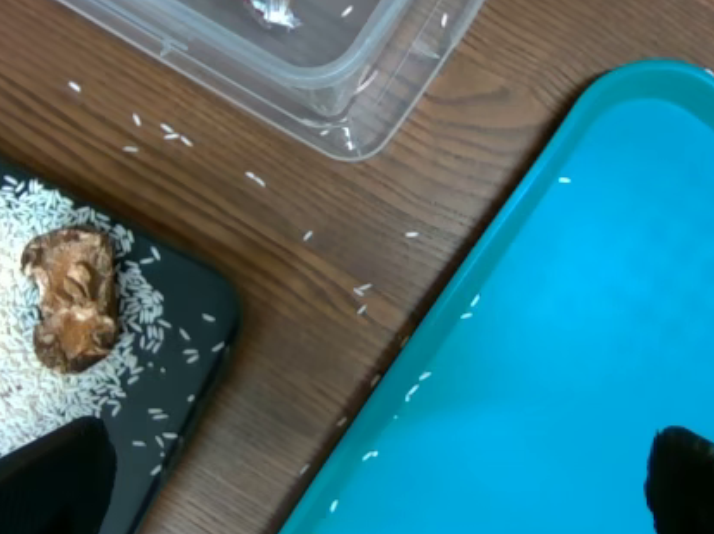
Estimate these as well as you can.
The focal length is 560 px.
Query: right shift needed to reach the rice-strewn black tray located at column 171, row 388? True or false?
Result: False
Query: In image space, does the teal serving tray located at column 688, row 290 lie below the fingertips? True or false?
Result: False
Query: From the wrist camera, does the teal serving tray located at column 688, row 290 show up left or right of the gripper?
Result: Right
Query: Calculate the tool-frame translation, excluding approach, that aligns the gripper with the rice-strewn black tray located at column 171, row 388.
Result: Left by 10.2 cm, down by 10.7 cm
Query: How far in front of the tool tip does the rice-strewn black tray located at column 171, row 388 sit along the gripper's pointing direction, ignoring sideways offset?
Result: About 14.3 cm
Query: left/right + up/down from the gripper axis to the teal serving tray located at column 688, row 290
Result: Right by 15.4 cm, down by 6.9 cm
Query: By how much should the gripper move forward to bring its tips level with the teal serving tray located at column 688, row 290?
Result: About 17.3 cm
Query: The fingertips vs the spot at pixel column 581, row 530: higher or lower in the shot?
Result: Higher
